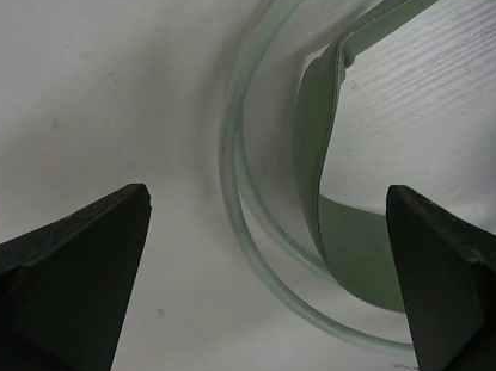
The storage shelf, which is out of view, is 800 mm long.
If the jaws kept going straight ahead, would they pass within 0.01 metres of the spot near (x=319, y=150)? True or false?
False.
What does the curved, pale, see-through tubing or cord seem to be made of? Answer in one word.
Plastic
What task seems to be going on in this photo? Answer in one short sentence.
A gripper seems to be reaching toward a green band and a curved cord, perhaps to pick one up.
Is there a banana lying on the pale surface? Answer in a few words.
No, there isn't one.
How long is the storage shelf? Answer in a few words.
800 mm
